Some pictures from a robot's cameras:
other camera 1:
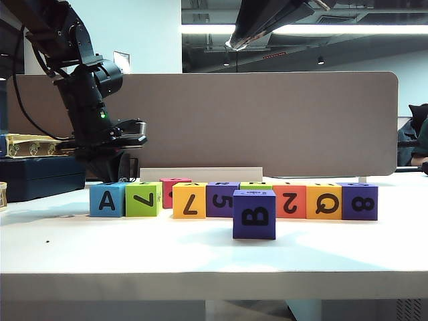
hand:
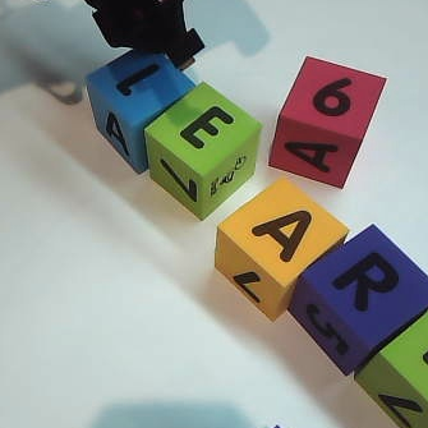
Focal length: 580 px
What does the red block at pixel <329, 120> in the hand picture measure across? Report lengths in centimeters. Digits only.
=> 5.1
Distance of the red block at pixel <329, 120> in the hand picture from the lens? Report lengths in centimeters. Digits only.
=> 34.2
